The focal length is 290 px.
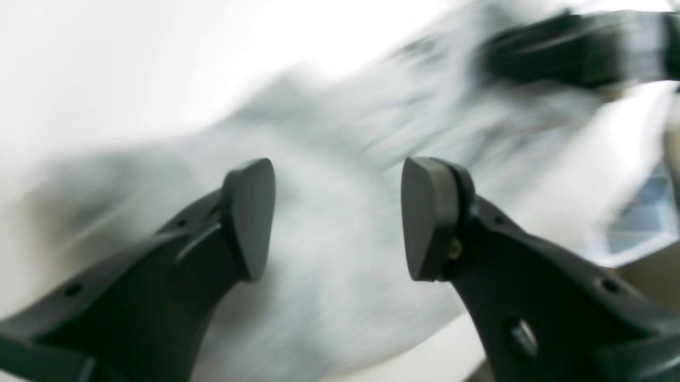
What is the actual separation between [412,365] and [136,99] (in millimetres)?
294

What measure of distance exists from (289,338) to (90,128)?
205mm

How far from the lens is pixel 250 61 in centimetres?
22.5

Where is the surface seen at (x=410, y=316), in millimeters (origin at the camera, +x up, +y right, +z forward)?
(-102, 54, 239)

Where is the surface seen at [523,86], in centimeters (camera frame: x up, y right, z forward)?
(10.0, 16.5, 26.6)

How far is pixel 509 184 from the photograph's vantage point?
0.273 m

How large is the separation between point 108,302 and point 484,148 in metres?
0.280

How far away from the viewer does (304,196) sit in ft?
0.749

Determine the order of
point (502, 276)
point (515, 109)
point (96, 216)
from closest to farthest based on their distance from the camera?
point (502, 276)
point (96, 216)
point (515, 109)

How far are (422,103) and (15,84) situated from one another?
0.979 ft

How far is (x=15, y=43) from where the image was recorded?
7.59 inches

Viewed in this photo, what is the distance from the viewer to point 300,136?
0.752 feet

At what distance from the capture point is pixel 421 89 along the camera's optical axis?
25.3cm

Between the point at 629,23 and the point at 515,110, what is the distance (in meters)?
0.096

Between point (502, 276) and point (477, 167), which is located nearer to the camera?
point (502, 276)

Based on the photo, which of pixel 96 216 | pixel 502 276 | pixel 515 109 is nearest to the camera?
pixel 502 276

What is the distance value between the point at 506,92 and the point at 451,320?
21.4cm

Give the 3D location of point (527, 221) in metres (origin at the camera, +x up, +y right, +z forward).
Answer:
(-0.026, 0.175, 0.277)

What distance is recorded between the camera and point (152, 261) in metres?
0.062

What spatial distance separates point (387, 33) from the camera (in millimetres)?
250

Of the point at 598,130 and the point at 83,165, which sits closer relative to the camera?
the point at 83,165

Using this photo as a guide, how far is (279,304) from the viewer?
8.54 inches

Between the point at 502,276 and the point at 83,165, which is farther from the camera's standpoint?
the point at 83,165
